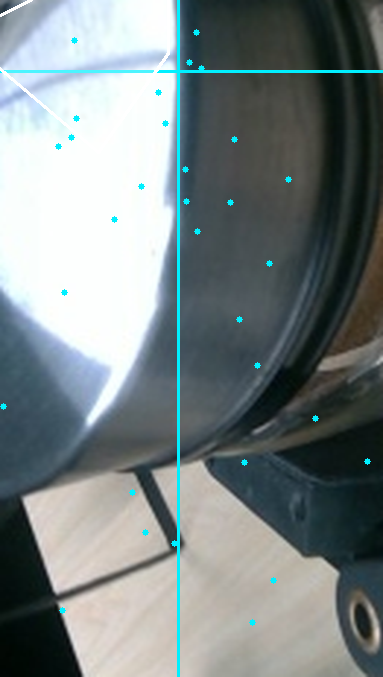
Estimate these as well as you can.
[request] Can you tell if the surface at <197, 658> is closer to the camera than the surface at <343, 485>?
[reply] no
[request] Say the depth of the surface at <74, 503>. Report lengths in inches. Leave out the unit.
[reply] 24.1
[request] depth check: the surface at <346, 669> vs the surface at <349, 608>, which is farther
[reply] surface at <346, 669>
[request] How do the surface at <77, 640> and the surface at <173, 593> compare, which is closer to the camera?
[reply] surface at <173, 593>
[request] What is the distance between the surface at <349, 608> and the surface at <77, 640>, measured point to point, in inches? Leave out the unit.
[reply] 24.3
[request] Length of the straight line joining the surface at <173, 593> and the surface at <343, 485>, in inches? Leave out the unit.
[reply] 18.8
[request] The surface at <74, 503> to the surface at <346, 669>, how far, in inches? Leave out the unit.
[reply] 11.7
